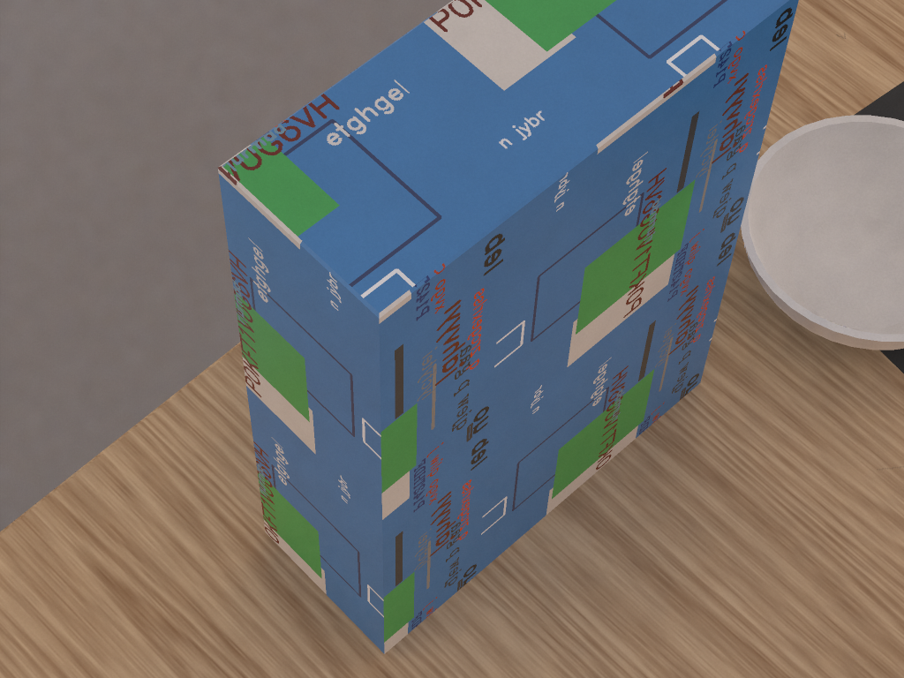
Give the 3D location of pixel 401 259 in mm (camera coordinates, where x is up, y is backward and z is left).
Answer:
(19, -497, 12)

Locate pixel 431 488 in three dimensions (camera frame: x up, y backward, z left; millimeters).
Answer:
(-44, -597, 6)

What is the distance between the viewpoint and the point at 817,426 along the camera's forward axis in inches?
28.35

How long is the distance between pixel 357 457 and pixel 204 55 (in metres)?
0.66

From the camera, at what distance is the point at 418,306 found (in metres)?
0.50

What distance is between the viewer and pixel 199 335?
1.41m

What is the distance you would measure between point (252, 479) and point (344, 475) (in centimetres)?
12.5

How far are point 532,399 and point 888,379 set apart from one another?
7.10 inches

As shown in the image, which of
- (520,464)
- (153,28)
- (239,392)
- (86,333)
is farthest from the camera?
(86,333)

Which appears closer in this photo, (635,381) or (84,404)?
(635,381)

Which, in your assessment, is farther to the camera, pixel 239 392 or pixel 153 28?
pixel 153 28

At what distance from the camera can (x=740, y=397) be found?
0.72 m

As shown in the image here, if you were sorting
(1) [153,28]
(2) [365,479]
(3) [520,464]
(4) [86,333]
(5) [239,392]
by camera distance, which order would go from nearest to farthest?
(2) [365,479]
(3) [520,464]
(5) [239,392]
(1) [153,28]
(4) [86,333]

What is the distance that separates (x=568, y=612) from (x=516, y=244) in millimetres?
200

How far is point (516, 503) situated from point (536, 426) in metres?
0.05

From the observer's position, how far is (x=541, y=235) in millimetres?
528

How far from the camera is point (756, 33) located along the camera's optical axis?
542mm

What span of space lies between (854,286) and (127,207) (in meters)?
0.60

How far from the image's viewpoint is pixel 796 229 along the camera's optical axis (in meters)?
0.76

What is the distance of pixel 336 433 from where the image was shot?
1.863ft

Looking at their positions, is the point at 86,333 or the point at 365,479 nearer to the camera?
the point at 365,479

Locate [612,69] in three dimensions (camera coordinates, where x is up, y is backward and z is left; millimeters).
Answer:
(70, -529, -42)

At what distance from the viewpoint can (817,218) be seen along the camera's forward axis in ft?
2.49
